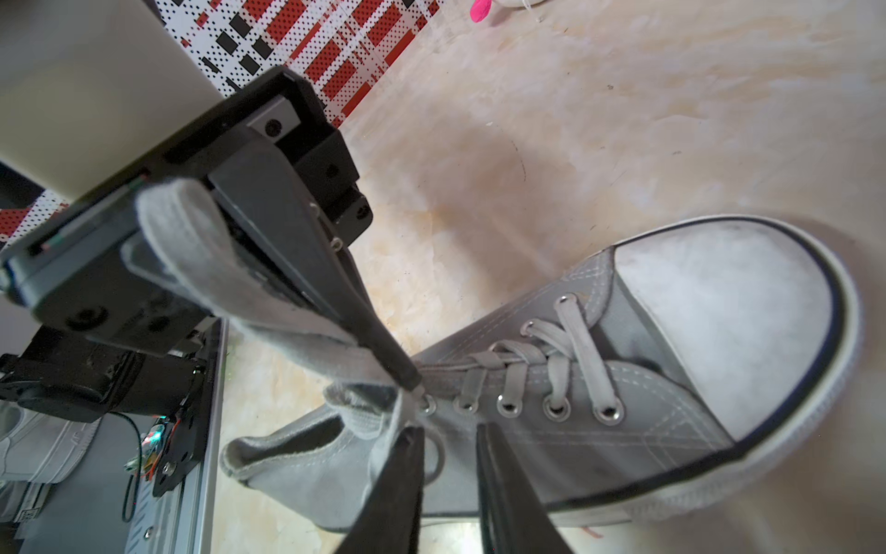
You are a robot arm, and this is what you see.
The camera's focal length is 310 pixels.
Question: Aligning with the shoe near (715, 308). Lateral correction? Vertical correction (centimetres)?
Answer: 8.5 cm right and 3.4 cm up

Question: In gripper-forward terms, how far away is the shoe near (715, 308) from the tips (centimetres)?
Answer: 2.2 cm

